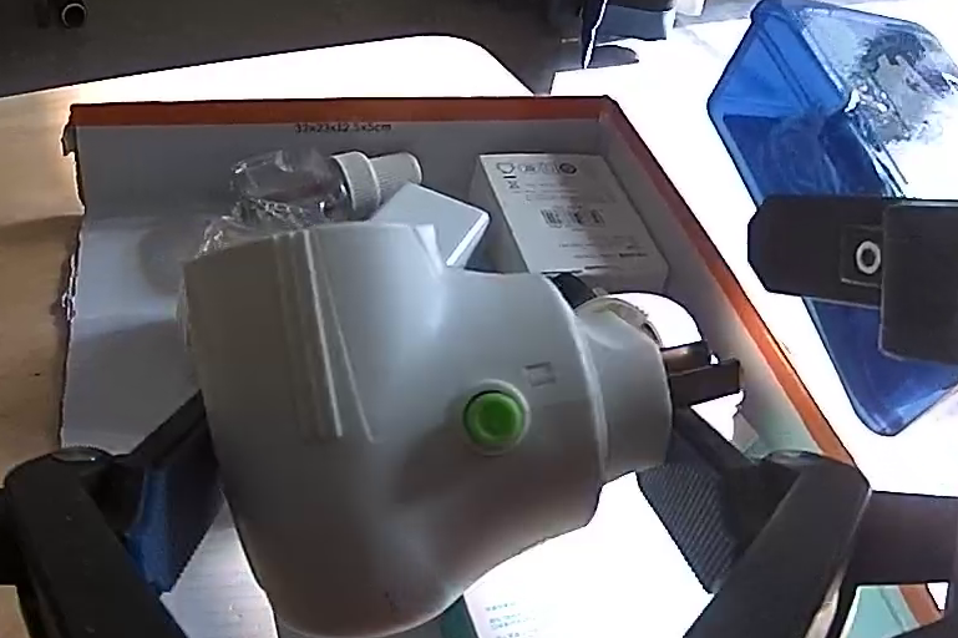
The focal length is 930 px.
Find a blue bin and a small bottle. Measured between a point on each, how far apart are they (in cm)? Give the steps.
Blue bin: at (834, 97), depth ≈ 16.2 cm
Small bottle: at (280, 187), depth ≈ 37.4 cm
Offset across the image ≈ 14.0 cm
Depth offset = 37.4 - 16.2 = 21.2 cm
Total distance = √(offset across the image² + depth offset²) = √(14.0² + 21.2²) = 25.4 cm
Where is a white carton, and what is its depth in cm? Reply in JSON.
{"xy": [557, 209], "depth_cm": 36.4}
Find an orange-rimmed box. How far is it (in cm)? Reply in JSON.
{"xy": [156, 165], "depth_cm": 36.4}
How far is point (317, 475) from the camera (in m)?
0.109
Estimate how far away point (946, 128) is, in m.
0.155
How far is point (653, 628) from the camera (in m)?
0.225
